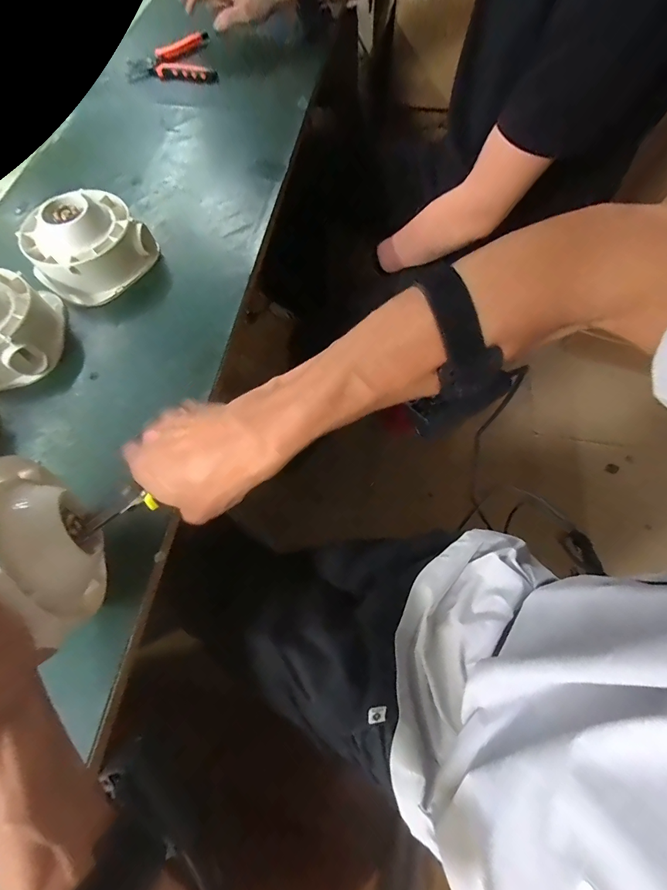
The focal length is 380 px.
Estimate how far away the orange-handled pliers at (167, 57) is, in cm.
63.7
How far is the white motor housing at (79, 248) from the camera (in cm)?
46.5
